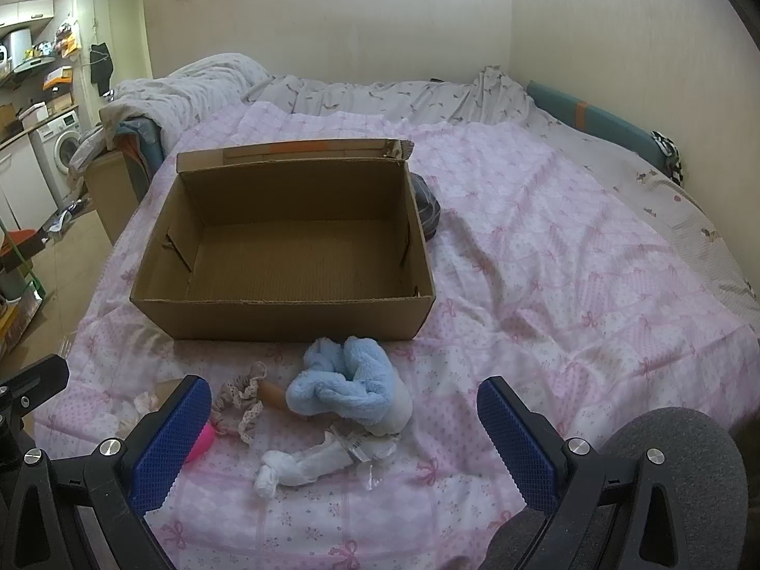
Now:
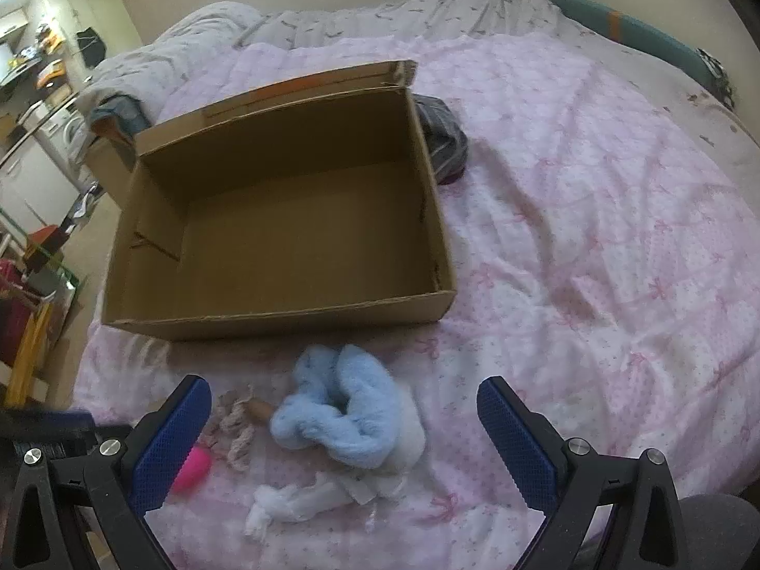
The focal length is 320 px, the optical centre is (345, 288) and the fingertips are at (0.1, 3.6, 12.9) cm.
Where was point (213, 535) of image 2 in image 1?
[214, 503]
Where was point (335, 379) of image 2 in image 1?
[341, 360]
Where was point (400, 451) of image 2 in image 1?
[395, 411]
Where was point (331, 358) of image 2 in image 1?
[336, 347]
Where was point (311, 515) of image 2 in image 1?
[316, 477]
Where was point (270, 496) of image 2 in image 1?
[280, 457]
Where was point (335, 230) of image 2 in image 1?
[333, 265]
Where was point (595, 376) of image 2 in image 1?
[539, 372]
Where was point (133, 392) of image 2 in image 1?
[137, 375]
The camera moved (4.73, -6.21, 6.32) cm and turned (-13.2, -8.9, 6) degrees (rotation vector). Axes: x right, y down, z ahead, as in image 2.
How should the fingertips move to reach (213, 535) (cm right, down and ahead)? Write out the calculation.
Match in image 1: (214, 503)
Lens distortion: too large to triangulate
Depth by eye ≈ 17.3 cm
Right of the camera ≈ -10.0 cm
Down from the camera ≈ 18.7 cm
From the fingertips = (right, down, depth) - fingertips = (-10.0, 18.7, 17.3) - (0.1, 3.6, 12.9) = (-10.1, 15.1, 4.4) cm
Would closing now pinch that exact spot? no
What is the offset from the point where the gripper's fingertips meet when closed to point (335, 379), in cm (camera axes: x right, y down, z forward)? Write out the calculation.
Match in image 1: (341, 360)
Lens distortion: small
Without the rotation = (341, 360) rotated by (13.2, 8.9, -6) degrees = (394, 283)
Disparity in y = 283 - 379 = -96 px
Pixels from centre = 283 - 288 = -5 px
Depth = (focal length × move down - pixels from centre × move ahead) / disparity = (320 × (-6.21) - (-5) × 6.32) / (-96) = (-1987.2 - (-31.6)) / (-96) = -1955.6 / (-96) = 20.4 cm
Right of the camera = (x - centre x) × depth / focal length = (335 - 345) × 20.4 / 320 = -0.6 cm
Down from the camera = (y - centre y) × depth / focal length = (379 - 288) × 20.4 / 320 = 5.8 cm
From the fingertips = (right, down, depth) - fingertips = (-0.6, 5.8, 20.4) - (0.1, 3.6, 12.9) = (-0.7, 2.2, 7.5) cm
Would closing now pinch that exact spot? no
